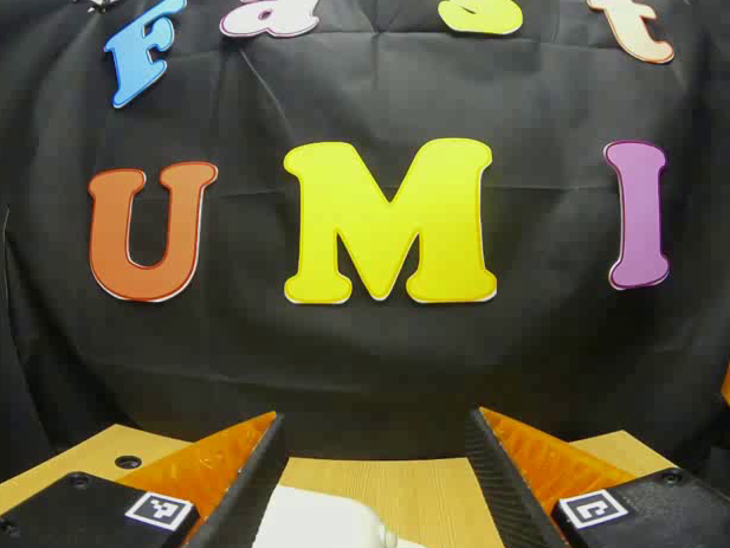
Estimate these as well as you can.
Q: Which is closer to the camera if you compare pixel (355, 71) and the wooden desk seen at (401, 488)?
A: Should be the wooden desk seen at (401, 488).
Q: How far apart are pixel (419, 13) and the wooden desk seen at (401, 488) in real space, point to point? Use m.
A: They're about 0.966 m apart.
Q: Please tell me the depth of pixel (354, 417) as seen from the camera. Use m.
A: 0.591 m or so.
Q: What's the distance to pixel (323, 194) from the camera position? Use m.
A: Estimated at 0.582 m.
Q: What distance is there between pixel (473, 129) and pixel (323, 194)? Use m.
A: 0.282 m
